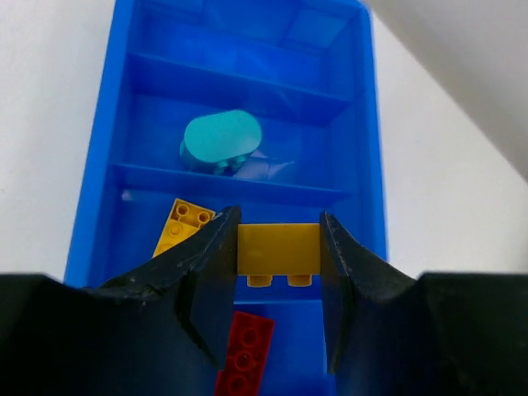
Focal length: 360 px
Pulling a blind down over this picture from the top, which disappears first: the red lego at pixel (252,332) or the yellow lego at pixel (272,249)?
The yellow lego.

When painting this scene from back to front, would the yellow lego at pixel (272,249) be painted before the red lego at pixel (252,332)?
No.

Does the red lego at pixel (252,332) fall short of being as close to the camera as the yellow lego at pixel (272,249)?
Yes.

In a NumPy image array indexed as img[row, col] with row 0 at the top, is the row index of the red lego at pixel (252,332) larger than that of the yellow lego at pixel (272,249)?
Yes.

